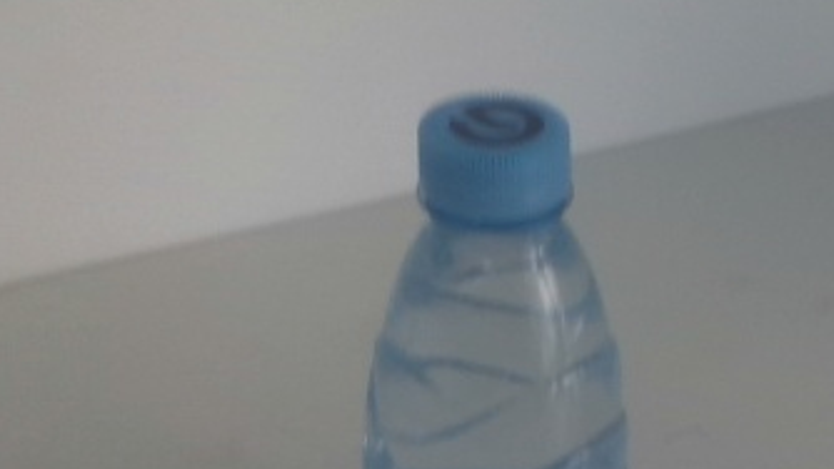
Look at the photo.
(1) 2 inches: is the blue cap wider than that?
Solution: No
